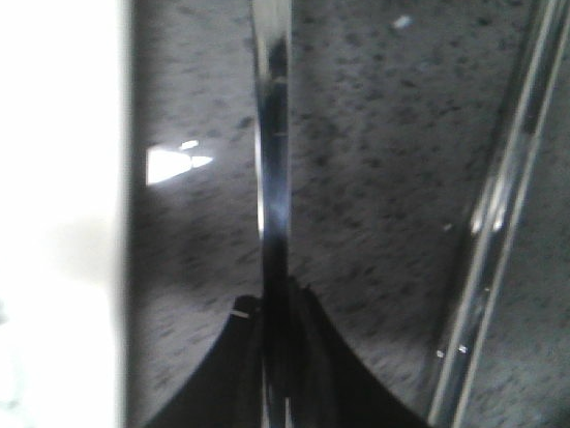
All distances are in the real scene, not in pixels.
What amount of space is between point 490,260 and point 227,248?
72 mm

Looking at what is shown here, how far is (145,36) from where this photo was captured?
0.12m

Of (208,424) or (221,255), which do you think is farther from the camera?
(221,255)

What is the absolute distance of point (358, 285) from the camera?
0.14m

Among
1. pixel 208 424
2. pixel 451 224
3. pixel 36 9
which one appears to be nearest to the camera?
pixel 208 424

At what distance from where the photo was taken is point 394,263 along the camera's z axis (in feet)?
0.47

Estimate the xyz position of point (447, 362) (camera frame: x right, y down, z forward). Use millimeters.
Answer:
(47, 43, 151)

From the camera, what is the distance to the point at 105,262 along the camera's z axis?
13.7cm

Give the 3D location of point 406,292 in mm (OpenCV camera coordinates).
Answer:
(34, 22, 145)

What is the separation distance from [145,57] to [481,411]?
0.454ft

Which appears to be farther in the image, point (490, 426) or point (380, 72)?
point (490, 426)

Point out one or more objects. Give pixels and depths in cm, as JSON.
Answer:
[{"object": "shiny silver utensil", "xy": [272, 113], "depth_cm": 11.4}, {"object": "slim chopsticks", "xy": [505, 196], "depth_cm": 13.7}]

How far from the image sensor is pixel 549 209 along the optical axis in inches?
5.46

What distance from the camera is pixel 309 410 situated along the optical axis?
0.258 ft

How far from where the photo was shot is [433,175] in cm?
13.5

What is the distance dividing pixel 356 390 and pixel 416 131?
0.07 m

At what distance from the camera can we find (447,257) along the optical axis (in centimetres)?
14.2

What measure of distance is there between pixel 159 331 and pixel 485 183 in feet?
0.32
